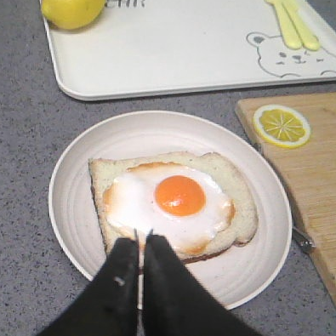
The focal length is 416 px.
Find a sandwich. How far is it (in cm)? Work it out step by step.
Location: (173, 205)
Edges: (97, 214), (253, 200)
Size in pixels = sqrt((253 - 97)^2 + (214 - 200)^2) = 157 px
True size: about 13.3 cm
Depth = focal length * true size / size in pixels = 416 * 13.3 / 157 = 35.2 cm
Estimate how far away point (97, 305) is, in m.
0.081
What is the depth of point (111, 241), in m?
0.318
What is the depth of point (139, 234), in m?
0.317
